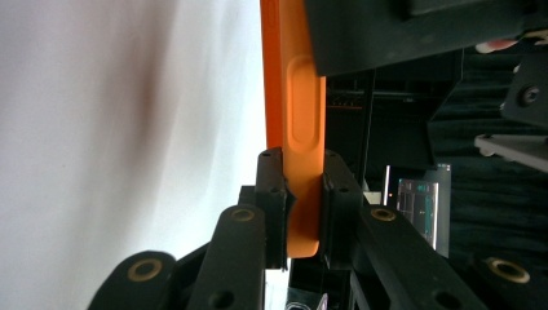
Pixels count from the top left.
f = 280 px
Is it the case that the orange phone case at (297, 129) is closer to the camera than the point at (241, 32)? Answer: yes
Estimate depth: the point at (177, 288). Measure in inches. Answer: 2 in
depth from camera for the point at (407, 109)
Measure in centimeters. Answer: 201 cm
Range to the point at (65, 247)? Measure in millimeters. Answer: 101 mm
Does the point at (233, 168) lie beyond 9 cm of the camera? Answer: yes
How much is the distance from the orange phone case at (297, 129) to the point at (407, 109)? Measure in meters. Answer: 2.17 m
